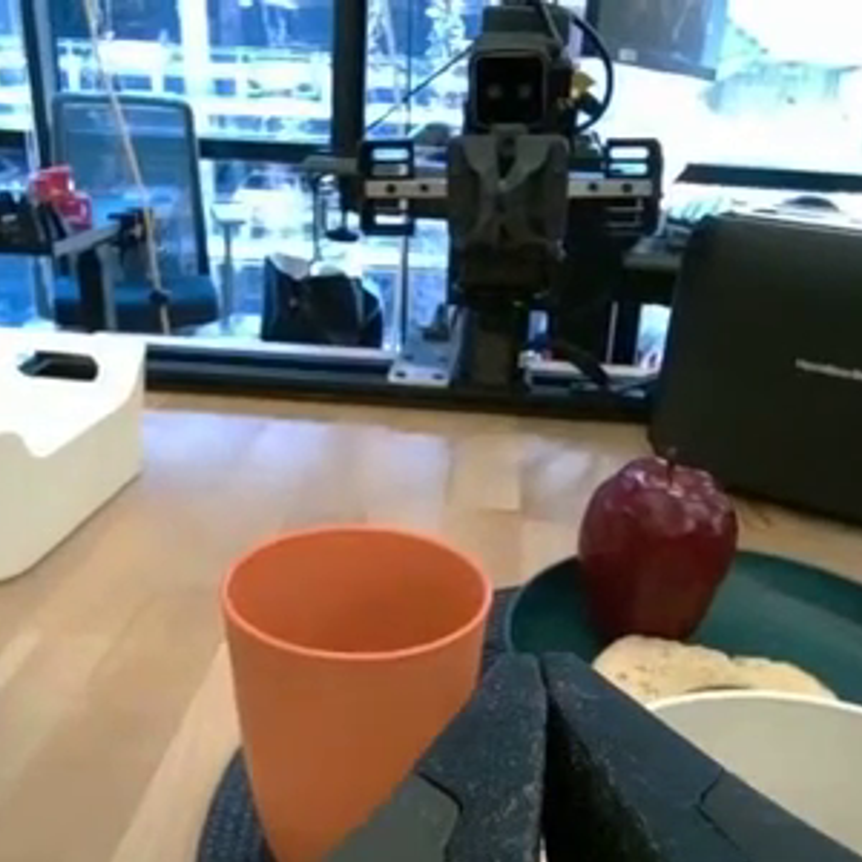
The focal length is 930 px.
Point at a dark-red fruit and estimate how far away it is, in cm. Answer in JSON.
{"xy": [656, 535], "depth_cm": 38.5}
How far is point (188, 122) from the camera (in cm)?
329.7
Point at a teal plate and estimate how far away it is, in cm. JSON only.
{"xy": [797, 616], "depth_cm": 44.3}
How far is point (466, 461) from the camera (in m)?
0.659
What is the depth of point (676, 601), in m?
0.399
